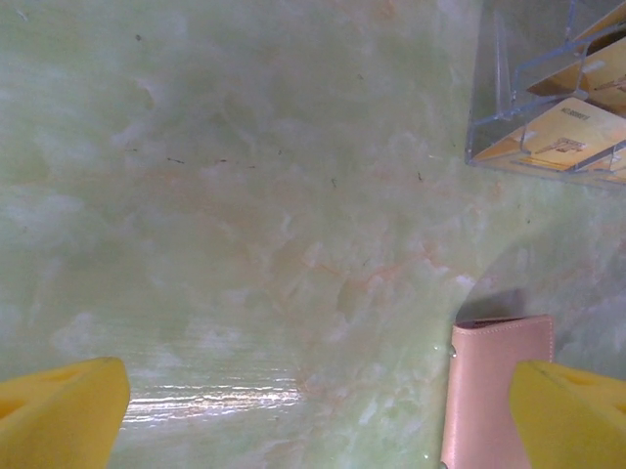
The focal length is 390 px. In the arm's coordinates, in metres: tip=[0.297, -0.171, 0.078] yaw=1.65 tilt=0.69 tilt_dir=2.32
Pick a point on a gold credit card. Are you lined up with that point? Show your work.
Gold credit card: pixel (574, 129)
Spot straight below the gripper: (227, 294)
Error right in the picture ≈ 0.173 m
Error up in the picture ≈ 0.074 m
Picture right, in the arm's axes = (cos(yaw), sin(yaw)) = (cos(1.65), sin(1.65)) = (-0.079, 0.997)
Picture up, in the arm's axes = (-sin(yaw), cos(yaw)) = (-0.997, -0.079)
Move = error right * picture right + error up * picture up = 0.173 * (-0.079, 0.997) + 0.074 * (-0.997, -0.079) = (-0.087, 0.167) m
Target = tip + move = (0.297, -0.171) + (-0.087, 0.167) = (0.210, -0.004) m
Distance to move = sqrt((-0.087)^2 + 0.167^2) = 0.188 m
Lined up (within 0.02 m)? 0.188 >= 0.02, so no
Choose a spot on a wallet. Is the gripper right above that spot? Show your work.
Wallet: pixel (481, 439)
Spot straight below the gripper: (227, 294)
Error right in the picture ≈ 0.160 m
Error up in the picture ≈ -0.114 m
Picture right, in the arm's axes = (cos(yaw), sin(yaw)) = (cos(1.65), sin(1.65)) = (-0.079, 0.997)
Picture up, in the arm's axes = (-sin(yaw), cos(yaw)) = (-0.997, -0.079)
Move = error right * picture right + error up * picture up = 0.160 * (-0.079, 0.997) + (-0.114) * (-0.997, -0.079) = (0.101, 0.169) m
Target = tip + move = (0.297, -0.171) + (0.101, 0.169) = (0.398, -0.002) m
Distance to move = sqrt(0.101^2 + 0.169^2) = 0.197 m
Lined up (within 0.02 m)? 0.197 >= 0.02, so no
